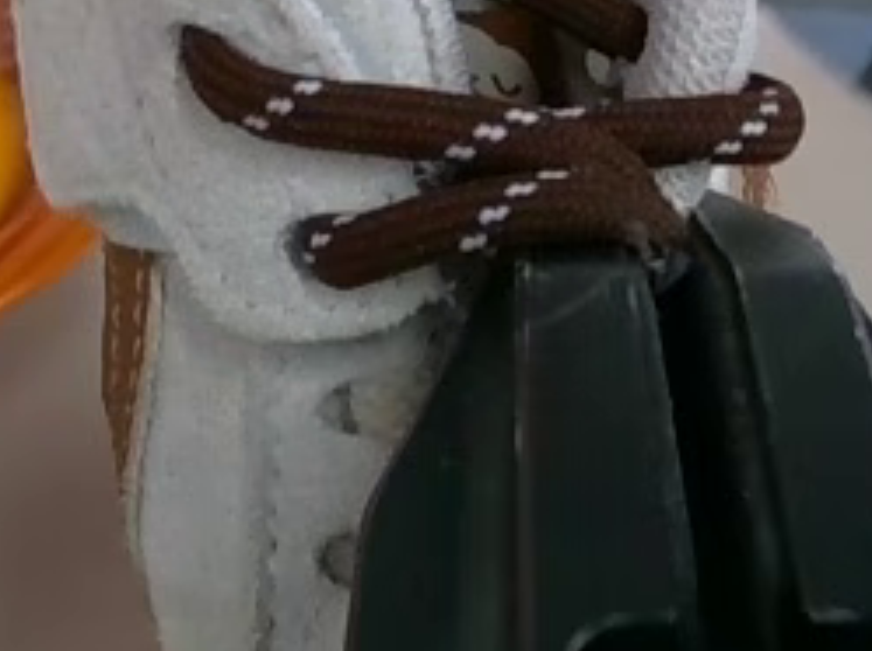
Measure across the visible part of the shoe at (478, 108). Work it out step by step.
Physical size ≈ 4.9 cm
Opposite edges: (39, 177), (749, 66)
Size in the image = √((749 - 39)² + (177 - 66)²) = 719 px
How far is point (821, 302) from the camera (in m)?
0.08
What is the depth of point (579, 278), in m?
0.08
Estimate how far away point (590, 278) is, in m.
0.08
